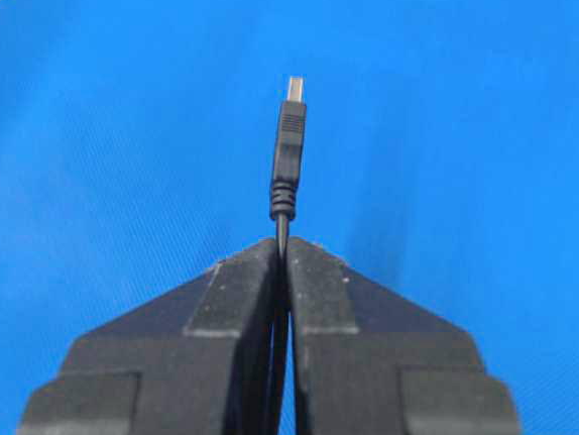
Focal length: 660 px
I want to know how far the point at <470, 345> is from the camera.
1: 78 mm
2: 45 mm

1

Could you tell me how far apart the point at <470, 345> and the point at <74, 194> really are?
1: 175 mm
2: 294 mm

1

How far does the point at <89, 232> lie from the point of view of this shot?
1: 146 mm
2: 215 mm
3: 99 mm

2

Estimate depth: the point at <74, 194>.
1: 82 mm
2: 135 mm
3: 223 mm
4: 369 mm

3

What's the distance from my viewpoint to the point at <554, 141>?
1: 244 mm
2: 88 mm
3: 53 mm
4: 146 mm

1

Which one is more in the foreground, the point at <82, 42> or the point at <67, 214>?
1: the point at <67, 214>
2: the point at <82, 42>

1

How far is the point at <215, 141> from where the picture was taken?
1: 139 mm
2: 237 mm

2

